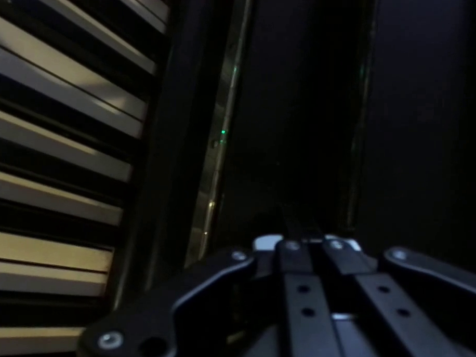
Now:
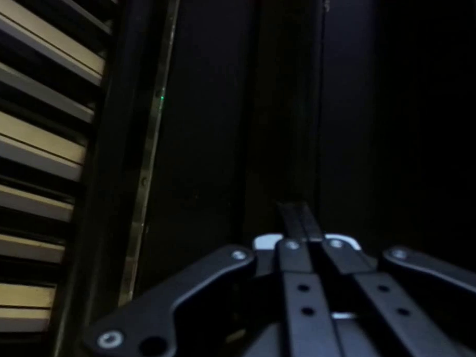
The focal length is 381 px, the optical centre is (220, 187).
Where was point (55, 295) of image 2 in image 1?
[112, 260]
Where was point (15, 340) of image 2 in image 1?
[71, 304]
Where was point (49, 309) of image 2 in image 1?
[106, 274]
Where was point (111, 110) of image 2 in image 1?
[175, 62]
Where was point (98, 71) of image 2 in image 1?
[160, 18]
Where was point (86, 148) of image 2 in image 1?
[148, 105]
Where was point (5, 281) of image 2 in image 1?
[63, 241]
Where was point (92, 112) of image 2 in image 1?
[153, 63]
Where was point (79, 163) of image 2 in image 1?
[140, 119]
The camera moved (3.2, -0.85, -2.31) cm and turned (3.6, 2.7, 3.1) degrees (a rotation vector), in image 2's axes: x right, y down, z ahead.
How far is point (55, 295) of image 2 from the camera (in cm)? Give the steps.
In image 1: (112, 260)
Lens distortion: small
Corrected for the turn = (112, 260) rotated by (-3.6, -2.7, -3.1) degrees = (95, 293)
Shift in x = 95 - 55 = 40 px
Pixels from centre = 95 - 220 = -125 px
Depth = (focal length * move right - pixels from centre * move ahead) / shift = (381 * 3.2 - (-125) * (-2.31)) / 40 = (1219.2 - 288.75) / 40 = 930.45 / 40 = 23.3 cm
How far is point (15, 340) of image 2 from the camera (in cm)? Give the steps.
In image 1: (71, 304)
Lens distortion: small
Corrected for the turn = (71, 304) rotated by (-3.6, -2.7, -3.1) degrees = (54, 342)
Shift in x = 54 - 15 = 39 px
Pixels from centre = 54 - 220 = -166 px
Depth = (focal length * move right - pixels from centre * move ahead) / shift = (381 * 3.2 - (-166) * (-2.31)) / 39 = (1219.2 - 383.46) / 39 = 835.74 / 39 = 21.4 cm
